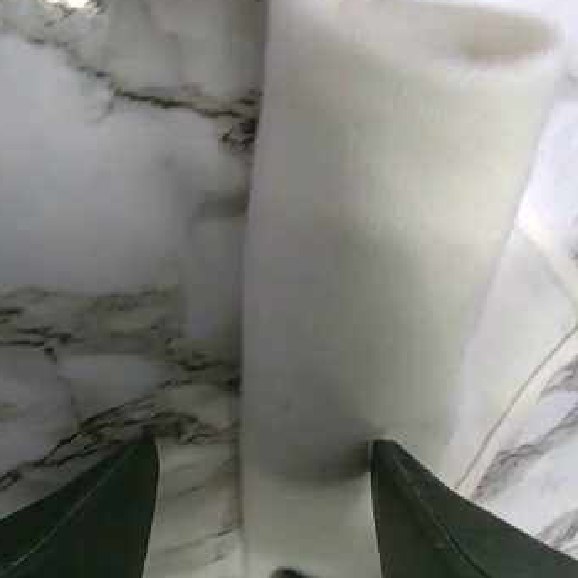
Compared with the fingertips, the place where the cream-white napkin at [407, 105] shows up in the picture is higher.
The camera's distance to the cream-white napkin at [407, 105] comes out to 11.3cm.
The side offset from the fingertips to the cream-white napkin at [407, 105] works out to 2.7cm to the right.
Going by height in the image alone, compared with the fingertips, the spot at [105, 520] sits lower.
